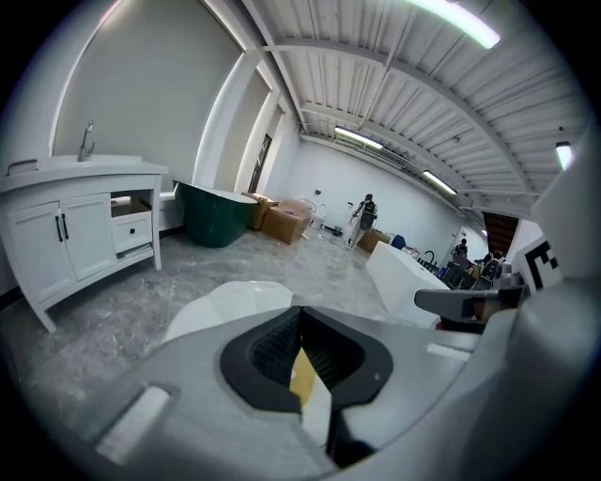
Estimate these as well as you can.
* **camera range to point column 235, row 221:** 1434 mm
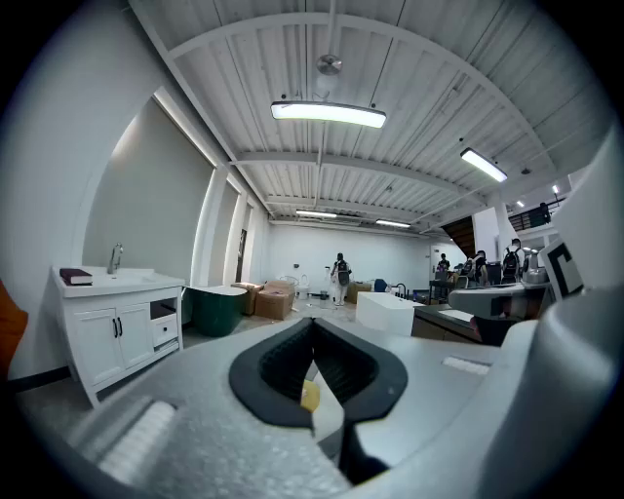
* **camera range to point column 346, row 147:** 1924 mm
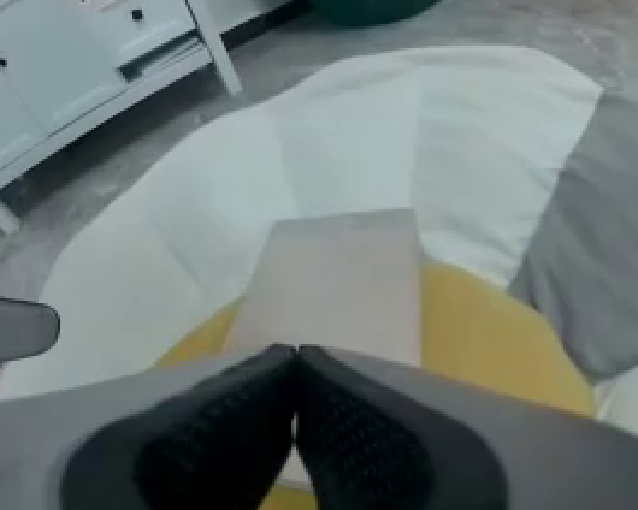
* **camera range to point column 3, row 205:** 974 mm
